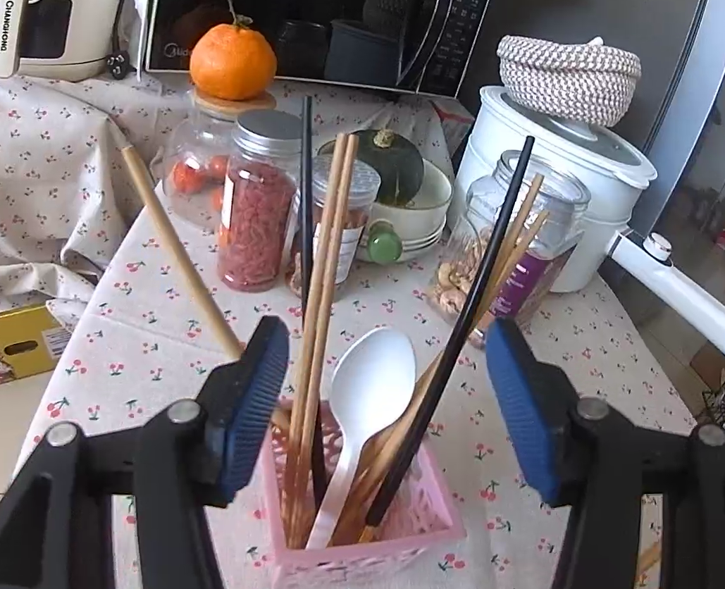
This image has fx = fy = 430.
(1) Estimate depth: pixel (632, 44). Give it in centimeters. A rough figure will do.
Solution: 48 cm
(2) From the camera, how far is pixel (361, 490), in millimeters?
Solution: 192 mm
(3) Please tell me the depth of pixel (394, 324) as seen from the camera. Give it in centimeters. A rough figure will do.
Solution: 39 cm
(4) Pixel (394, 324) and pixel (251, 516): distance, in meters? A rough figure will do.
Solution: 0.21 m
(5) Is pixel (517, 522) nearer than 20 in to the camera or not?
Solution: yes
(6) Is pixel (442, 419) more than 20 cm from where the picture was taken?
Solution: yes
